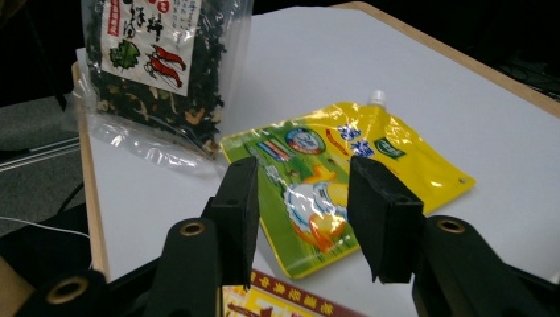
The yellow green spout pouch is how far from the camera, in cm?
The yellow green spout pouch lies at roughly 26.4 centimeters from the camera.

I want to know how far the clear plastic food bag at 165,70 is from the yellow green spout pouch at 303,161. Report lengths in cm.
The distance of the clear plastic food bag at 165,70 from the yellow green spout pouch at 303,161 is about 15.7 centimeters.

